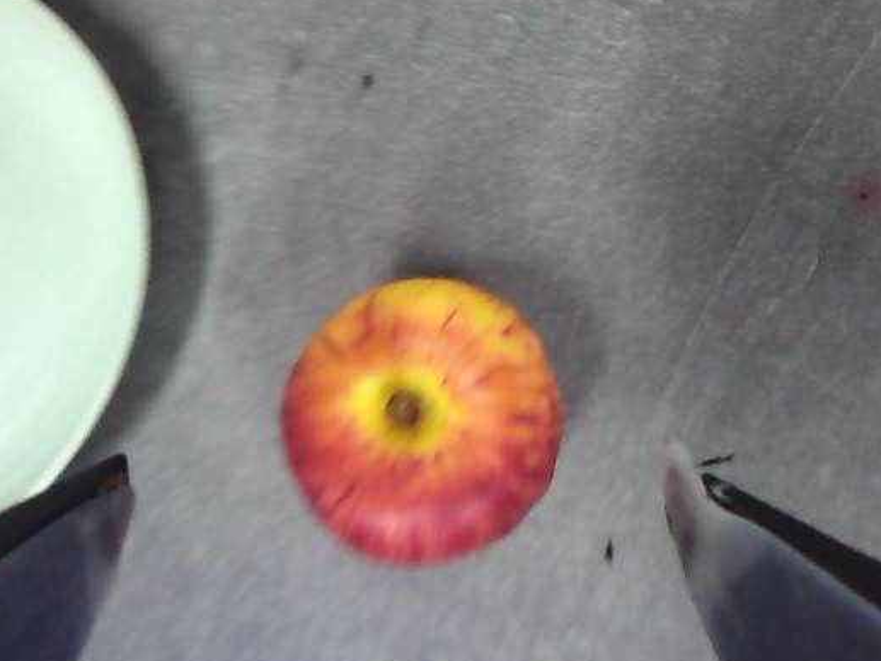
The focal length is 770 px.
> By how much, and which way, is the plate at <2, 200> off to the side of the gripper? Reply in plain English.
Compared with the fingertips, the plate at <2, 200> sits off to the side by 12.9 centimetres left.
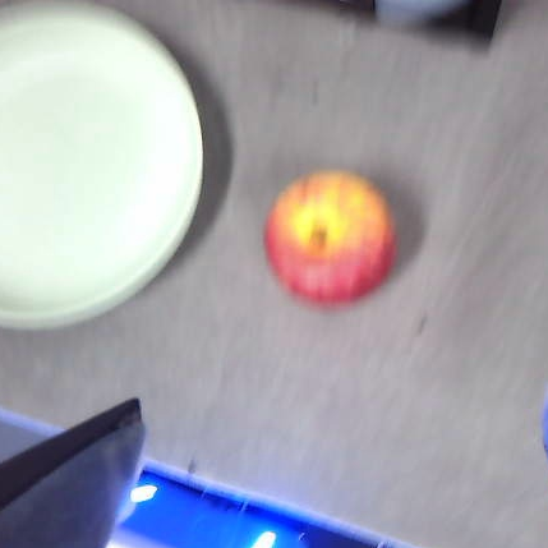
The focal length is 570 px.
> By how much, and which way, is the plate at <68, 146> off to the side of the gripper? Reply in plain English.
Compared with the fingertips, the plate at <68, 146> sits off to the side by 18.0 centimetres left.
